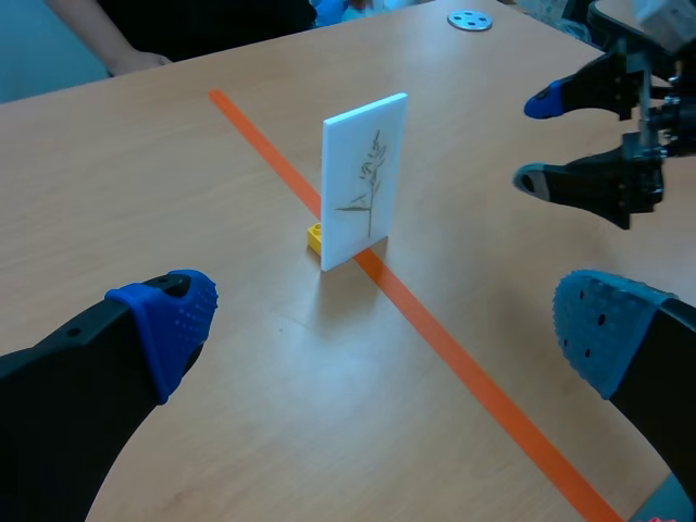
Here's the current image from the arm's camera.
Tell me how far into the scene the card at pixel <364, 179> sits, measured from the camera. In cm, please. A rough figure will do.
34 cm

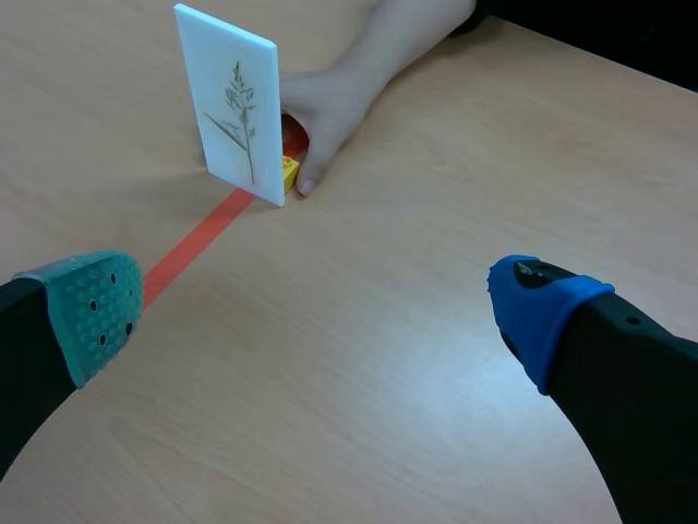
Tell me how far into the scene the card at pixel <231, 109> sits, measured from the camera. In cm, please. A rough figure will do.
30 cm

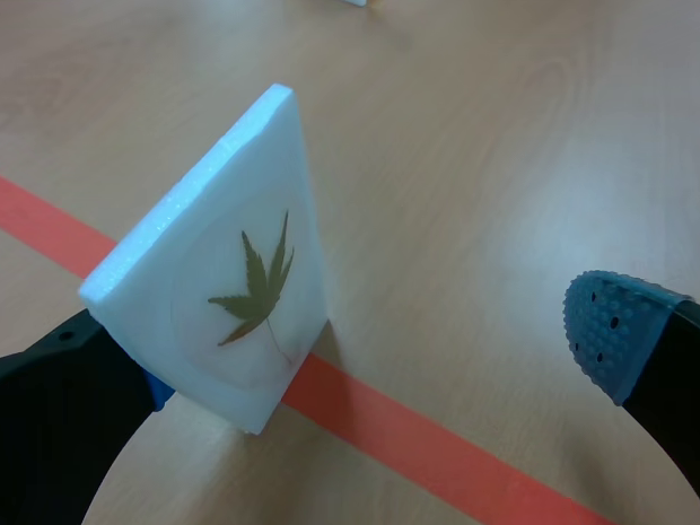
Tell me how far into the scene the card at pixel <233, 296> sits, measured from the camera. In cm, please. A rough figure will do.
10 cm

